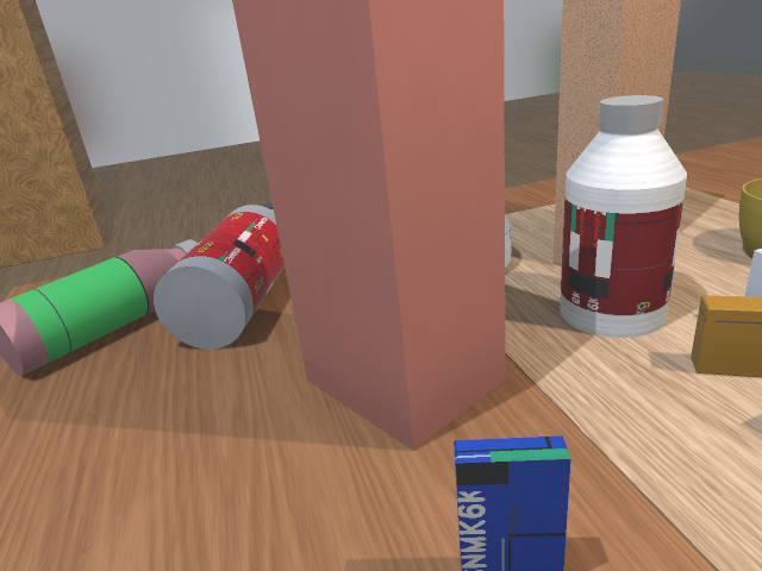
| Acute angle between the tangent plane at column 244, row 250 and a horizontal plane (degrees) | 43 |
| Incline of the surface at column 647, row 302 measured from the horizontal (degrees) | 90 |
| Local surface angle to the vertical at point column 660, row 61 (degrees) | 0 |
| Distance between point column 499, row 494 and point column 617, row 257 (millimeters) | 173 |
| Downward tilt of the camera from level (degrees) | 26 |
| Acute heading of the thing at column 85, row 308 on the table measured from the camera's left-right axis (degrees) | 52 |
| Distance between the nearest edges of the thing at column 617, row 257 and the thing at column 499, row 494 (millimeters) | 154 |
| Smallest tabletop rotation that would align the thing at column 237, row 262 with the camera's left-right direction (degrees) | 83 |
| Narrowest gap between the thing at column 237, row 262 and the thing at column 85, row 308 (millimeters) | 6 |
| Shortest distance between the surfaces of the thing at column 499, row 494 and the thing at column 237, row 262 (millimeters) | 194 |
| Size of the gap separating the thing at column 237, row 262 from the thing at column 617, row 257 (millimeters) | 192 |
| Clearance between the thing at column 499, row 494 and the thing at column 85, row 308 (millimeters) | 279 |
